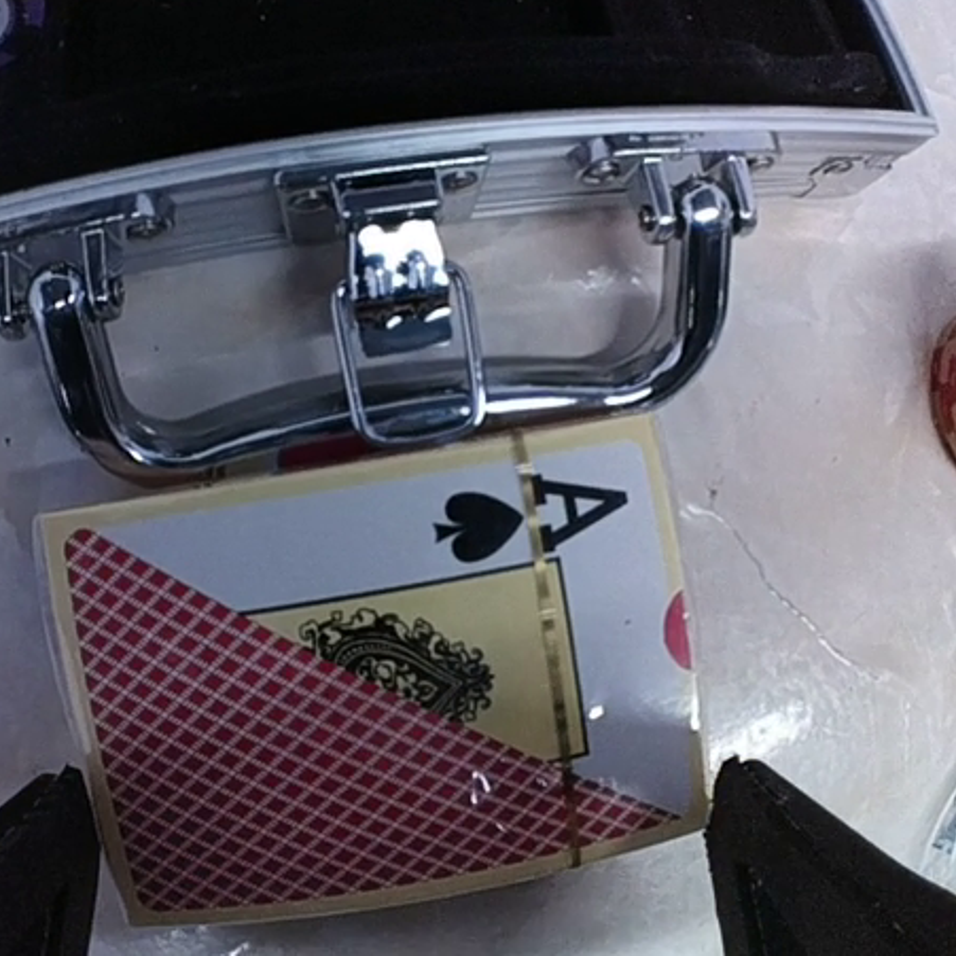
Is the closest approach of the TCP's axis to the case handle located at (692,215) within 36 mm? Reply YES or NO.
NO
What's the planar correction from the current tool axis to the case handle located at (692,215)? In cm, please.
It's 4.4 cm right and 7.3 cm up in the gripper's frame.
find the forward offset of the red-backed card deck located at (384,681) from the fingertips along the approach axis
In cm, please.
1.1 cm more.
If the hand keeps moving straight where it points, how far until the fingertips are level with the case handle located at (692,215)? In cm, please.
Looks like 4.4 cm.
